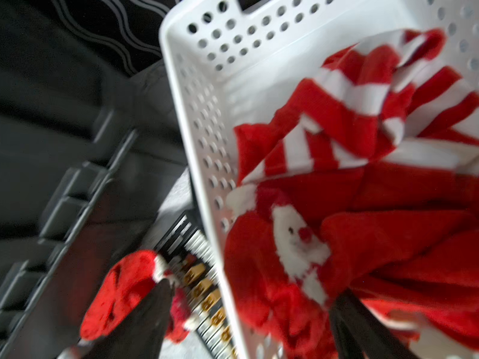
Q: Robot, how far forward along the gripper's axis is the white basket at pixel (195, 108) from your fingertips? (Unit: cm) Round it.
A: 10
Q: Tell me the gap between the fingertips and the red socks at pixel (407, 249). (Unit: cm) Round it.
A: 7
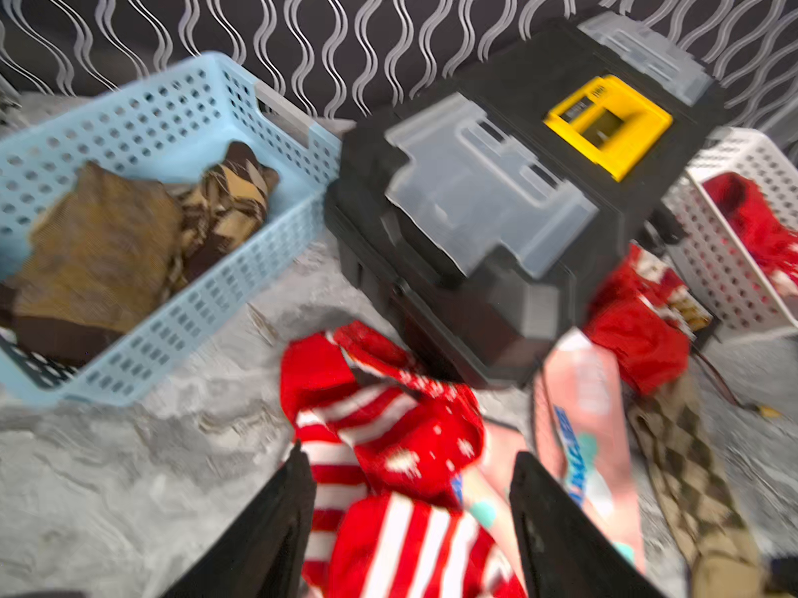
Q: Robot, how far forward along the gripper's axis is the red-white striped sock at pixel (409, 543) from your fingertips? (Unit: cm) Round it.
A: 6
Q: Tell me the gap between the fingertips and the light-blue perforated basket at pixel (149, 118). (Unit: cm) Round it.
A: 43
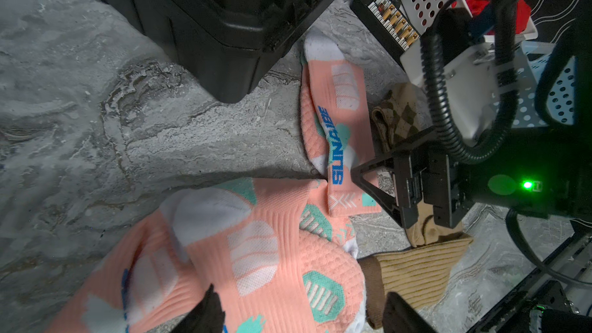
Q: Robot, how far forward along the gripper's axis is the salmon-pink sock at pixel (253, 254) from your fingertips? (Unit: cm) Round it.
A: 8
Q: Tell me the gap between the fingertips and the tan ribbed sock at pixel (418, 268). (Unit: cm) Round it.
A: 23
